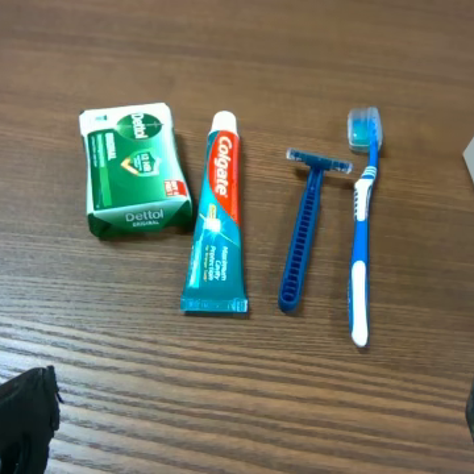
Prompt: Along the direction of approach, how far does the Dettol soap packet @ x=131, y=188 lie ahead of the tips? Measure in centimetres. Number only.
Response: 15.2

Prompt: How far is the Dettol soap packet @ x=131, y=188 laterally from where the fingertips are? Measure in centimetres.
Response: 7.4 to the left

